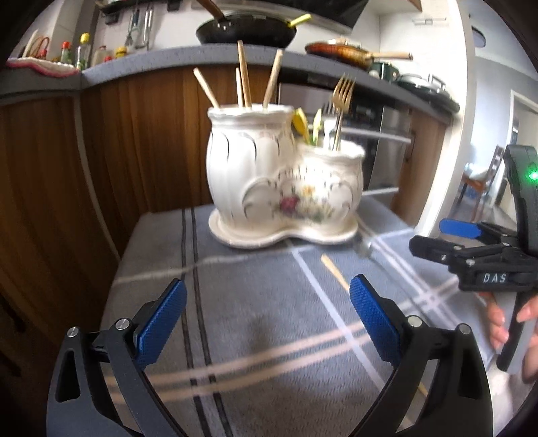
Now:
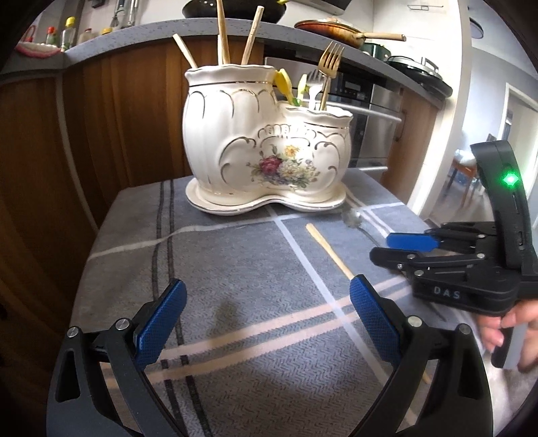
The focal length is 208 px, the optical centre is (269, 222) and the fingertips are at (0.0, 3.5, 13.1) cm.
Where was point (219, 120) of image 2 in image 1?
[242, 163]
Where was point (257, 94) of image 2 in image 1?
[277, 138]
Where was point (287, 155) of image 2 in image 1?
[305, 194]
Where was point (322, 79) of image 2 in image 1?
[336, 113]
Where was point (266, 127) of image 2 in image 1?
[286, 168]
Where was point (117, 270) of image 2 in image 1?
[144, 296]
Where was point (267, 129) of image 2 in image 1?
[287, 170]
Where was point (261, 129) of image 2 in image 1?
[281, 171]
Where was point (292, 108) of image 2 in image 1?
[309, 150]
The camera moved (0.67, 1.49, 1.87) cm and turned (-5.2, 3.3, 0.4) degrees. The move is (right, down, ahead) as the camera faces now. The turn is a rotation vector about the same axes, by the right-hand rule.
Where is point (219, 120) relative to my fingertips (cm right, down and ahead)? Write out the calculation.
In image 1: (242, 163)
Lens distortion: too large to triangulate
Estimated depth: about 14.5 cm
Right of the camera: about -3.9 cm
Down from the camera: about -7.9 cm
Offset = (right, down, depth) - fingertips = (-3.9, -7.9, 14.5) - (0.0, 3.5, 13.1) = (-3.9, -11.4, 1.4) cm
Would closing now pinch that exact spot? no
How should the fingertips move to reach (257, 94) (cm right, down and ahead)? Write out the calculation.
In image 1: (277, 138)
Lens distortion: too large to triangulate
Estimated depth: about 14.5 cm
Right of the camera: about -1.0 cm
Down from the camera: about -10.3 cm
Offset = (right, down, depth) - fingertips = (-1.0, -10.3, 14.5) - (0.0, 3.5, 13.1) = (-1.0, -13.8, 1.4) cm
Would closing now pinch that exact spot? no
